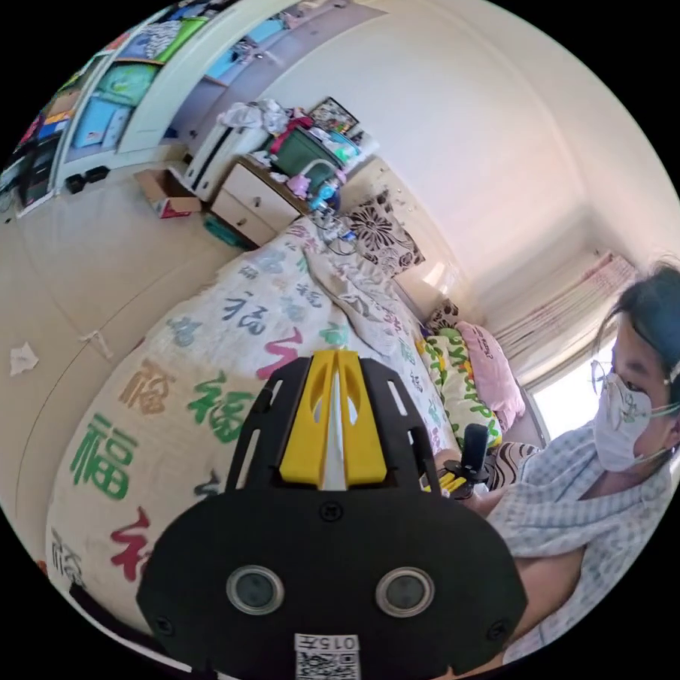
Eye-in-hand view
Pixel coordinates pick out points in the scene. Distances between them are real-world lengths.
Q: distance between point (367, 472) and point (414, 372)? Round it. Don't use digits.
forty-six inches
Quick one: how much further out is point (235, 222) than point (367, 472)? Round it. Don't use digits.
forty-six inches
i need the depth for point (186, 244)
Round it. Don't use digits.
forty inches
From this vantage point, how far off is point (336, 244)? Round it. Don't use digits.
forty-seven inches
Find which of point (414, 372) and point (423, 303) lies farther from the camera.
point (423, 303)
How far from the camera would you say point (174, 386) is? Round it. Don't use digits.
eleven inches
